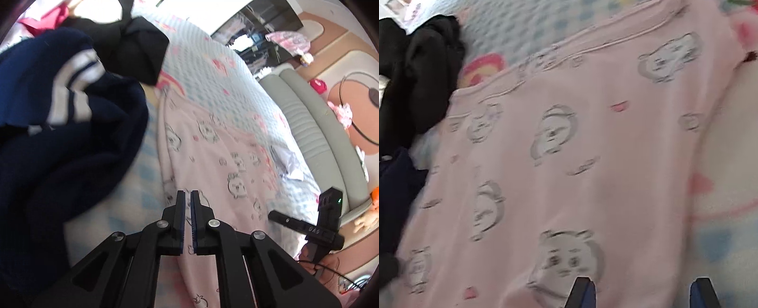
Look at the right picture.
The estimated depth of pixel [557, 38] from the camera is 12 in.
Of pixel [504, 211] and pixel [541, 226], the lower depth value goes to pixel [541, 226].
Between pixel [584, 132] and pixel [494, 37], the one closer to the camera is pixel [584, 132].
